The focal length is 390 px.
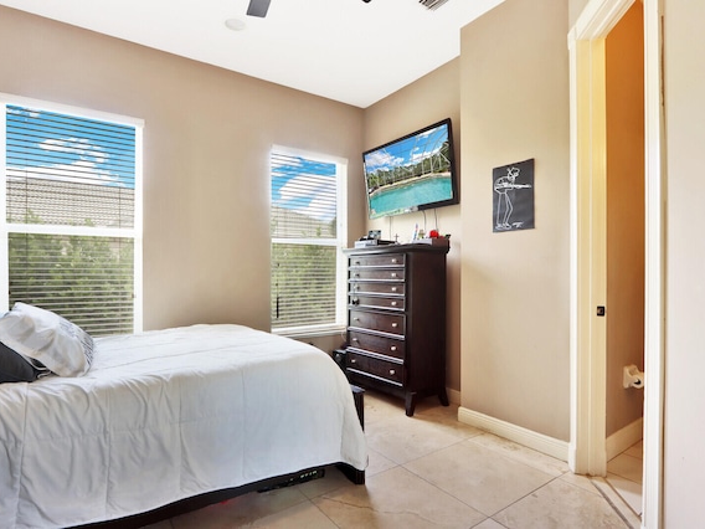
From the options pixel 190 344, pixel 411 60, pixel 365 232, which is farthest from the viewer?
pixel 365 232

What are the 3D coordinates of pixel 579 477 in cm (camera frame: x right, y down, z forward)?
(118, 111, 204)

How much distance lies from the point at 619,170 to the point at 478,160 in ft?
2.74

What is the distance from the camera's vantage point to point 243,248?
3.48 metres

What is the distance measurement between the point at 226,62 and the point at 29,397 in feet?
9.63

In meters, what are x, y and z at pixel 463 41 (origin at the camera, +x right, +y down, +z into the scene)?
(0.81, -1.63, 2.85)

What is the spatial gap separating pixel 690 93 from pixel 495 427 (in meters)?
2.11

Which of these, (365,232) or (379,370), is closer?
(379,370)

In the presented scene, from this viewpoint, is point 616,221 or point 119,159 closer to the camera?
point 616,221

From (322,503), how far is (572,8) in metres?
2.86

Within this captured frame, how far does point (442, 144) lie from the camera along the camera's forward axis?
10.4 ft

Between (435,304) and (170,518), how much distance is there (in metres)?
2.16

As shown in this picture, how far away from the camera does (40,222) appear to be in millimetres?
2726

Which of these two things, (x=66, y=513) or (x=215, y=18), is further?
(x=215, y=18)

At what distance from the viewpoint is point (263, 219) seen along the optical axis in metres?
3.59

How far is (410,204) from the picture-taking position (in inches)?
138

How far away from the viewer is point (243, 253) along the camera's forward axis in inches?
137

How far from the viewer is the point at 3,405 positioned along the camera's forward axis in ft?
4.19

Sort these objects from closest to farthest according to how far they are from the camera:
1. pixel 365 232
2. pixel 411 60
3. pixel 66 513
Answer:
pixel 66 513 < pixel 411 60 < pixel 365 232

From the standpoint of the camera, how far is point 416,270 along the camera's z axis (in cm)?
295

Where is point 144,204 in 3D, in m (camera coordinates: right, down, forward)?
(-1.63, -0.47, 3.03)

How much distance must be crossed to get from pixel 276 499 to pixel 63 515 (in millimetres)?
850

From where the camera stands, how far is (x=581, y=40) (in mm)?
2065
